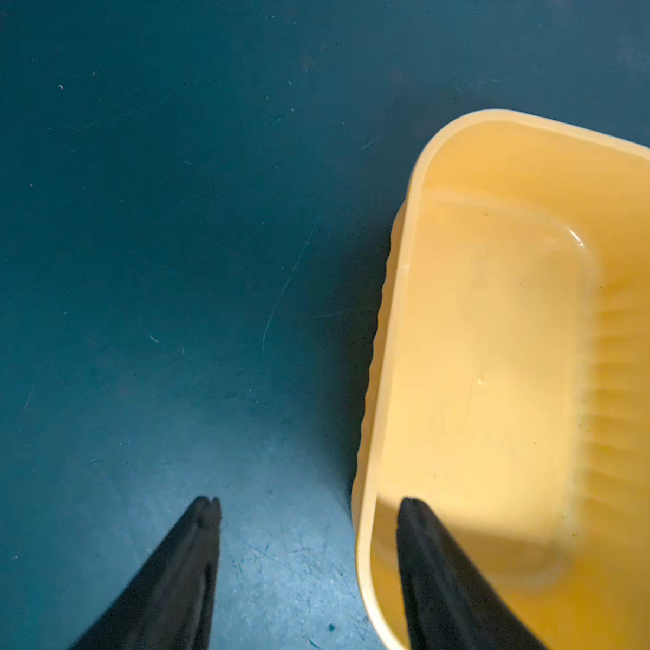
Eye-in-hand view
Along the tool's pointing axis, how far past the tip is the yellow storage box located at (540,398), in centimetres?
11.9 cm.
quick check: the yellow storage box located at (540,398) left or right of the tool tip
Right.
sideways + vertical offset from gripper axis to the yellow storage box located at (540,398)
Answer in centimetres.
Right 14.4 cm, down 5.7 cm.
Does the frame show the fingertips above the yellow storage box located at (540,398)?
No.
